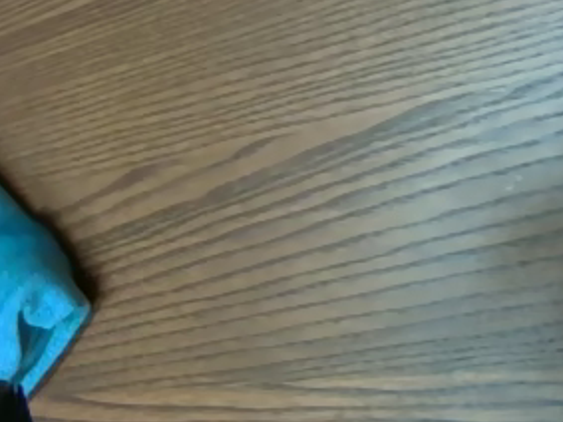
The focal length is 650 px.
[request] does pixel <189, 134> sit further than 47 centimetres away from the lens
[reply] No
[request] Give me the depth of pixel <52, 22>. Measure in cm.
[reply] 36.7 centimetres.
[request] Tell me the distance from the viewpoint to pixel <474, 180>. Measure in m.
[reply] 0.273 metres or so.
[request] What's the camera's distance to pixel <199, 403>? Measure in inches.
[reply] It's 13.7 inches away.
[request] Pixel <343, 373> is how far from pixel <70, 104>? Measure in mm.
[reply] About 209 millimetres apart.
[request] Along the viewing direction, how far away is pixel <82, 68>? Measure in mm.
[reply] Looks like 361 millimetres.
